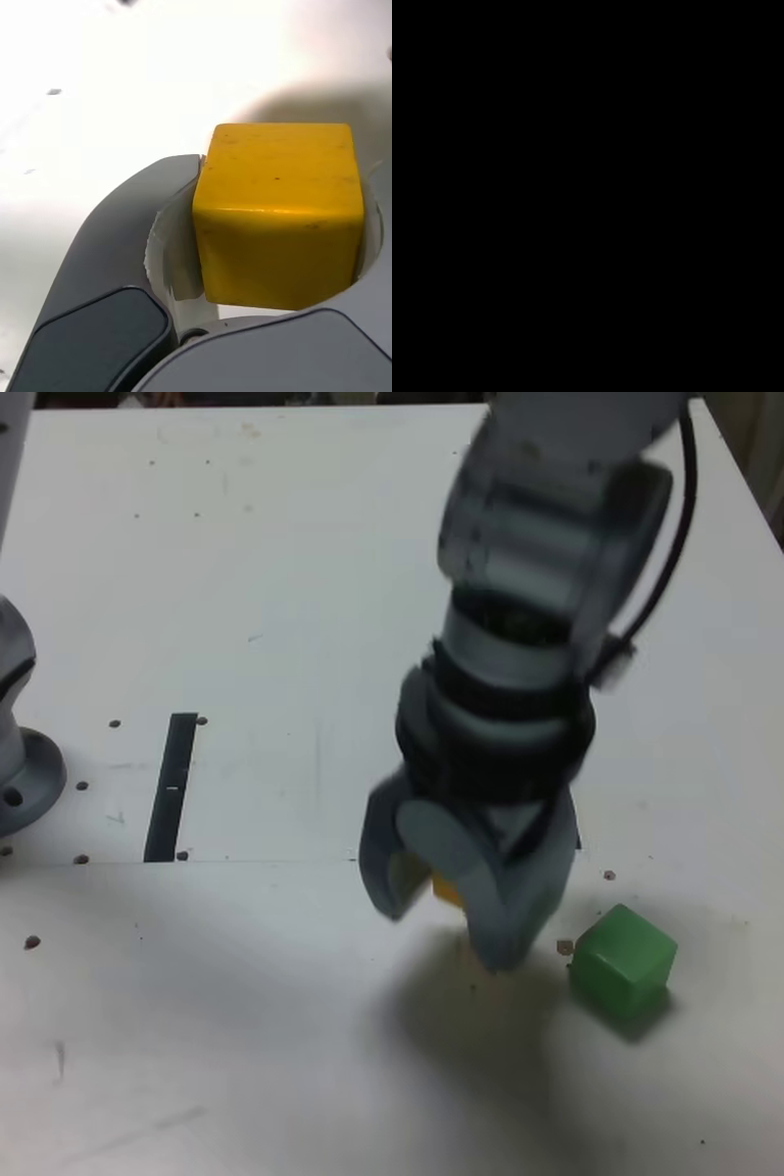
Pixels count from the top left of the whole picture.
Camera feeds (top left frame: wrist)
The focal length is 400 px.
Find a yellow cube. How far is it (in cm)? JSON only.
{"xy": [278, 211], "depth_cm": 9.2}
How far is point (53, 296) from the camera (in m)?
0.075
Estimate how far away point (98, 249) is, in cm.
8.5
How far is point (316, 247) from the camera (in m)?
0.096
